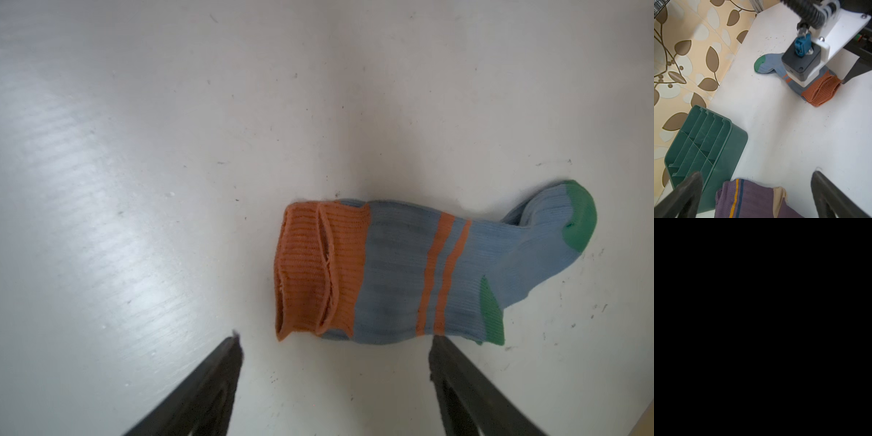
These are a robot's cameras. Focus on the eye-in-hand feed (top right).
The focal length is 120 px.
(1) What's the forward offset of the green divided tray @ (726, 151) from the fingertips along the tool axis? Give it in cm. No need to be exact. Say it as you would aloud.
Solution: eighteen centimetres
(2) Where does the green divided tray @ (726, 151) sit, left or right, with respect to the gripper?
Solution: left
